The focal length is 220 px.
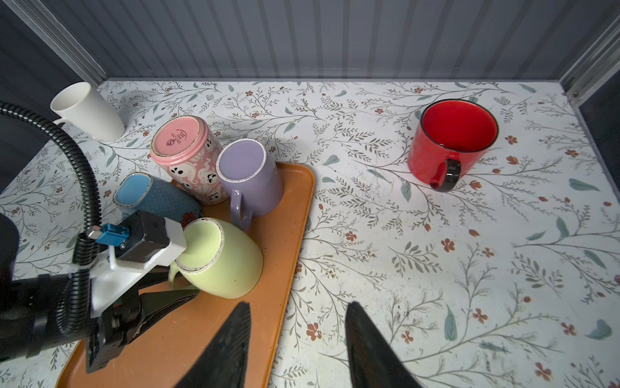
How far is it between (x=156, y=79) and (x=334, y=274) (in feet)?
2.252

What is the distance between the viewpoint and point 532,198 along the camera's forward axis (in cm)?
30.5

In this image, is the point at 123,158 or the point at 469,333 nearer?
the point at 469,333

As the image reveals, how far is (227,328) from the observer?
2.99 inches

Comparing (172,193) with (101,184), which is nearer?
(172,193)

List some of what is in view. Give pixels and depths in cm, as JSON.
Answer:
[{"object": "red mug", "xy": [453, 141], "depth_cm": 34.2}]

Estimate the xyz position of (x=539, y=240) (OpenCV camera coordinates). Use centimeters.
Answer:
(30.9, 6.1, 27.9)

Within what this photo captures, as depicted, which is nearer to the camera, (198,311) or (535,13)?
(198,311)

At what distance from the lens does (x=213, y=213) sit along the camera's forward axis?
373mm

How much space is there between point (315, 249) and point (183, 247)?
0.178 metres

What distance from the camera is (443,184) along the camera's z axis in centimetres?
27.2

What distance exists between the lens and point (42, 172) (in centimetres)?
49.9

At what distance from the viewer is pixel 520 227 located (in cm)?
29.0

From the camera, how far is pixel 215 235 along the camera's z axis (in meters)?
0.236

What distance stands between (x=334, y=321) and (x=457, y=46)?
504mm

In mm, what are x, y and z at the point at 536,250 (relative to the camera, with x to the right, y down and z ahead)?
(300, 72, 274)

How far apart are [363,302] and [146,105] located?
2.128 feet

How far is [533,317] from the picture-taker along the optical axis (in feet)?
0.801
